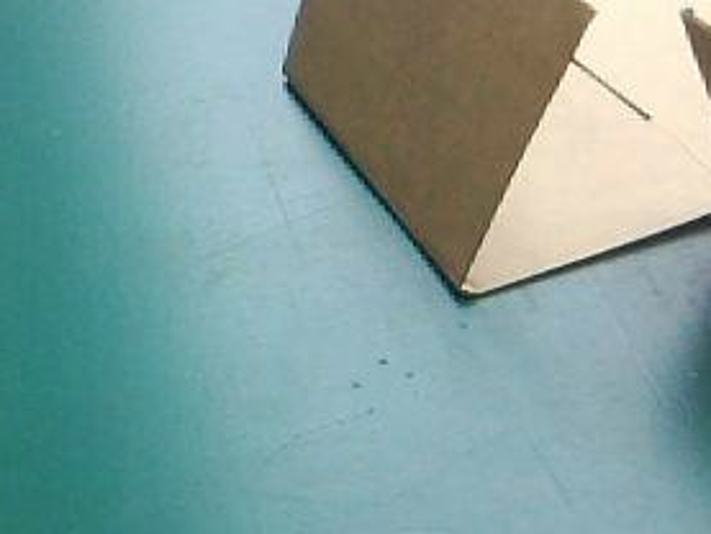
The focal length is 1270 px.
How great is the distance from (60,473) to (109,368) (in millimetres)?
50

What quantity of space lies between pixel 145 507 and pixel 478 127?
17.1cm

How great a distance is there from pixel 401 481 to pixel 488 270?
4.03 inches

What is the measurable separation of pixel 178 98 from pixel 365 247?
0.148 meters

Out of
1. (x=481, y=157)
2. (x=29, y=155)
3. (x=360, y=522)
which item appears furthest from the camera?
(x=29, y=155)

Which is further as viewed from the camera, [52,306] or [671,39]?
[671,39]

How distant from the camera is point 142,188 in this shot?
512 mm

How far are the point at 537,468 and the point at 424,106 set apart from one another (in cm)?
15.2

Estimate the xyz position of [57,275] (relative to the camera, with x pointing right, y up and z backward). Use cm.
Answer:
(-11.2, -0.3, -46.9)

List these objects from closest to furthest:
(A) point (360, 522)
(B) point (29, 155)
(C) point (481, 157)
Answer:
(A) point (360, 522)
(C) point (481, 157)
(B) point (29, 155)

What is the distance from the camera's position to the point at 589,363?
408mm

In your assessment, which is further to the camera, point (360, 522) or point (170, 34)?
point (170, 34)

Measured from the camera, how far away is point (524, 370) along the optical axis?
408 millimetres

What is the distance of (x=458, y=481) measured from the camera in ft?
1.223

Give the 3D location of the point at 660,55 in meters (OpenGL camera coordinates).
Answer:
(0.123, 0.087, -0.554)

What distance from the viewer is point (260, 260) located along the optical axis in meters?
0.466

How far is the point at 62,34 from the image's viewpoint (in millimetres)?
631

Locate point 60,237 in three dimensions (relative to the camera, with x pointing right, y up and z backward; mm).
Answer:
(-115, 12, -489)

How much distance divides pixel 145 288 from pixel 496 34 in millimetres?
150

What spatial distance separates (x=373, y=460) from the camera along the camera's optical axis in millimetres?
382

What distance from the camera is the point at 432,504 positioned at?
1.201 feet

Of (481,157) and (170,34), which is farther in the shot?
(170,34)

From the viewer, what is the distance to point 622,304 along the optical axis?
42.9 cm
